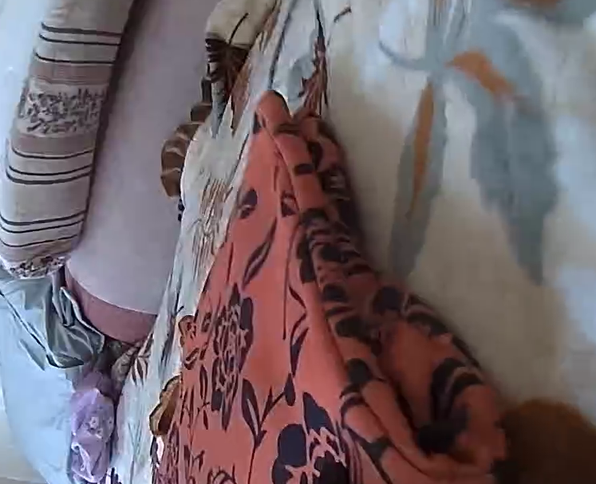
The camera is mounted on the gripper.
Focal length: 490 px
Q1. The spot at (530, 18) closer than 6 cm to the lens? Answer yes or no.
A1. no

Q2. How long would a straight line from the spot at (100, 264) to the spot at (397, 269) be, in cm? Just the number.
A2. 70.2

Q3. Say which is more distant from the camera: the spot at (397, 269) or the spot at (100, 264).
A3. spot at (100, 264)

